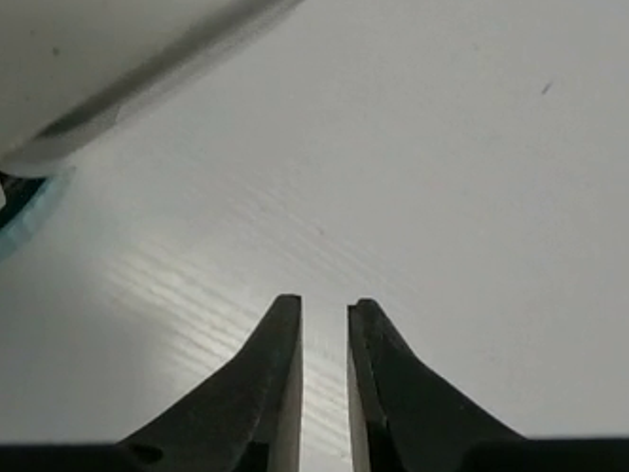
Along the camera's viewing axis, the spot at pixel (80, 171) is 0.325 metres out.
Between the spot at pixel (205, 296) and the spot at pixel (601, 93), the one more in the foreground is the spot at pixel (205, 296).
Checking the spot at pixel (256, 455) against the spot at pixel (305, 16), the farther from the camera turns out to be the spot at pixel (305, 16).
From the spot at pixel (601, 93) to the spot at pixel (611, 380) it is 0.156 metres.
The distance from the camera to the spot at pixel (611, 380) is 0.388 metres.
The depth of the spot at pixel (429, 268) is 0.366 metres.
